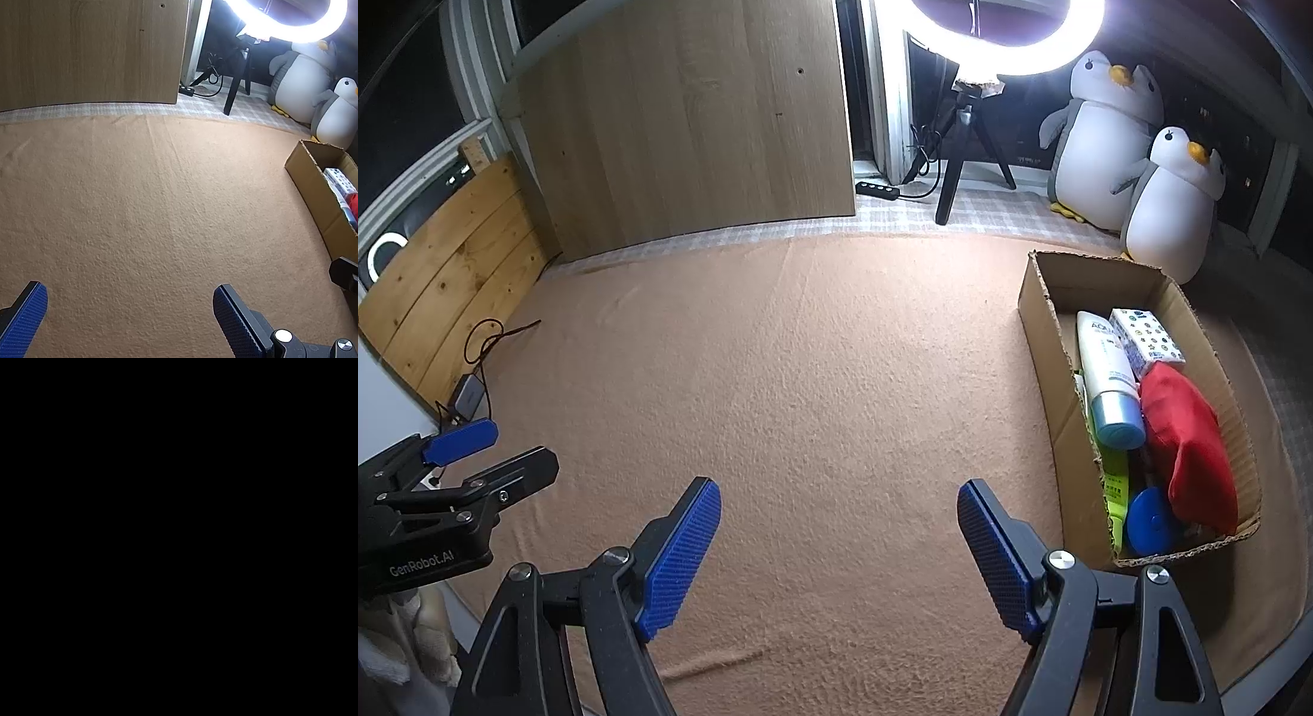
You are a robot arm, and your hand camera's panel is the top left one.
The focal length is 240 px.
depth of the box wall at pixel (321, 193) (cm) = 34.2
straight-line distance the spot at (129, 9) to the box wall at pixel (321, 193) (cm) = 44.6
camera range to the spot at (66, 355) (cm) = 15.6
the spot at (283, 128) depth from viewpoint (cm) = 56.2
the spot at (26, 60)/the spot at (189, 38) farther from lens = spot at (189, 38)
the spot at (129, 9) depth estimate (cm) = 35.5
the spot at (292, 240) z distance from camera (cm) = 31.8
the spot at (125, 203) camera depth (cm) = 29.2
